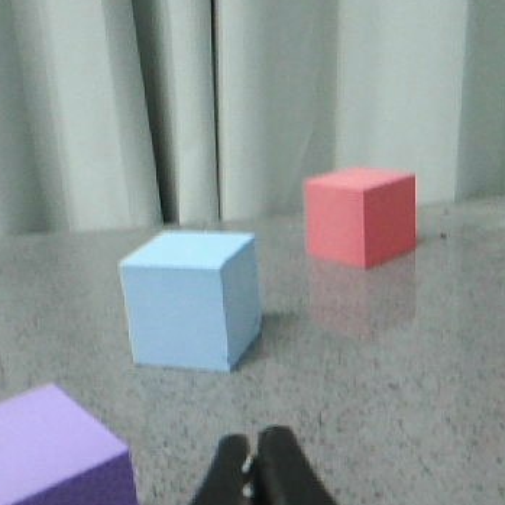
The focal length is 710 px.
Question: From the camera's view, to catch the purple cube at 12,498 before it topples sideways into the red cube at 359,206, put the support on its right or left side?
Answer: Right.

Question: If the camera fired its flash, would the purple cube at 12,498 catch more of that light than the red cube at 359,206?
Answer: Yes.

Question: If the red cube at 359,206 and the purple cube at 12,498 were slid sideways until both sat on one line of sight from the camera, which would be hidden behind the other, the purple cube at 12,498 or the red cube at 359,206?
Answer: The red cube.

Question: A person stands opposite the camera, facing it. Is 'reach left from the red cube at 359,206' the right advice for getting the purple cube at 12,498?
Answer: No.

